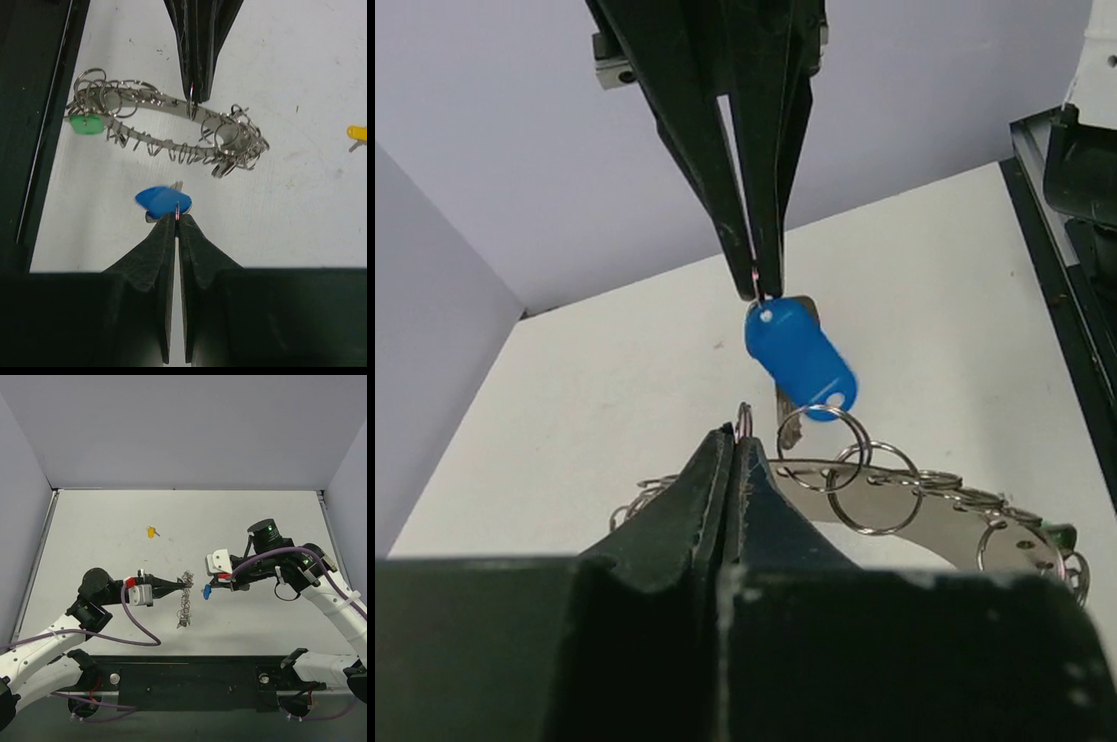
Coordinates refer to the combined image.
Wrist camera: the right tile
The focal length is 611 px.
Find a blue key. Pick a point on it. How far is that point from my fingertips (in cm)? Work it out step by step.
Where the fingertips would meet: at (734, 447), depth ≈ 14.9 cm
Blue key: at (801, 351), depth ≈ 19.4 cm
Ahead = object depth − fingertip depth = 19.4 − 14.9 = 4.5 cm
Right of the fingertips ≈ 2.0 cm
Down from the fingertips ≈ -2.5 cm
Total distance = √(ahead² + right² + down²) = √(4.5² + 2.0² + (-2.5)²) = 5.5 cm
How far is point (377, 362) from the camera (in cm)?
71.3
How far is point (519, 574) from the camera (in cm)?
3.3
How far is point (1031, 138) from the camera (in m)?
0.674
